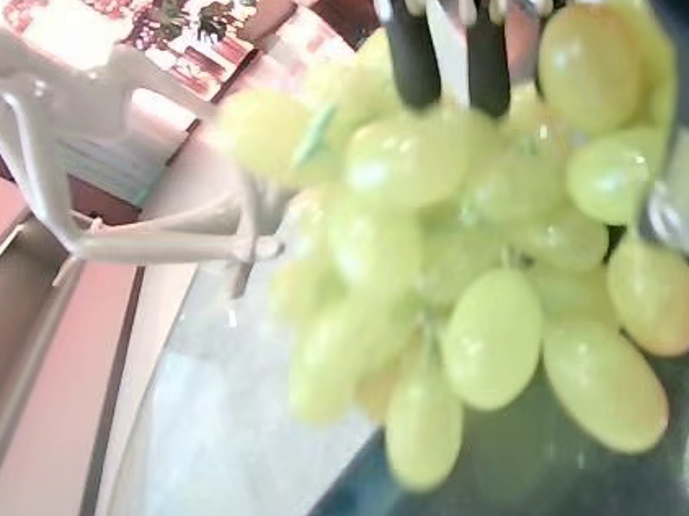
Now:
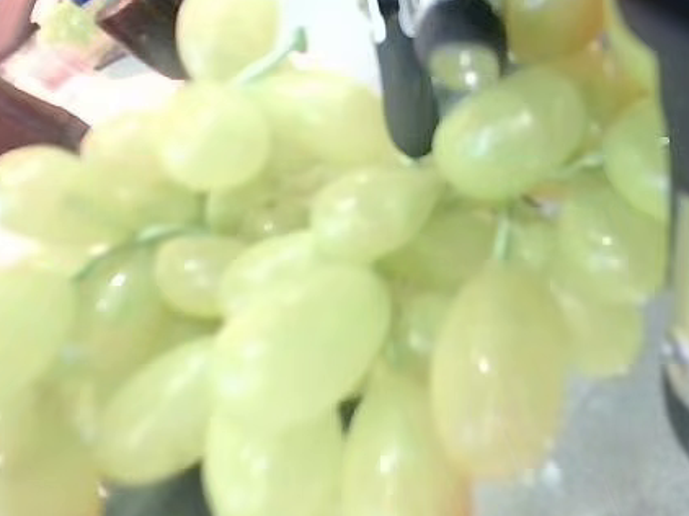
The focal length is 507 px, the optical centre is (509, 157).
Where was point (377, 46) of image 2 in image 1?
moved
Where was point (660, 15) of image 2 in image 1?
on the gripper
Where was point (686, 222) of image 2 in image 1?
on the gripper
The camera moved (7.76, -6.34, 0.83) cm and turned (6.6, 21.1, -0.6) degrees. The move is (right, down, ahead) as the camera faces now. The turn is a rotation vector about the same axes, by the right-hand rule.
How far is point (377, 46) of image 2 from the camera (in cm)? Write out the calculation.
Same point in image 1: it moved, so can't triangulate
Depth by eye: about 11.8 cm
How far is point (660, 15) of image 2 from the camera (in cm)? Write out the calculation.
Same point in image 1: it moves with the camera, so can't triangulate
Depth by eye: about 5.1 cm
